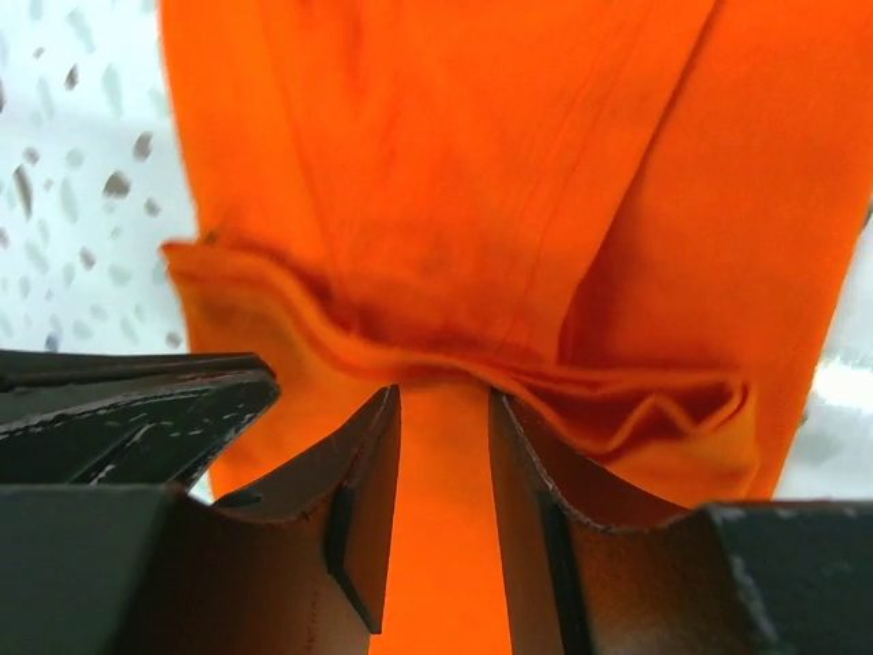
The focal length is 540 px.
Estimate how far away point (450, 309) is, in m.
0.16
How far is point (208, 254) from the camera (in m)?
0.20
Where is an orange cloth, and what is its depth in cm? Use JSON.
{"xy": [583, 205], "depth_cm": 13.4}
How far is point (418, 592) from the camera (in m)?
0.21
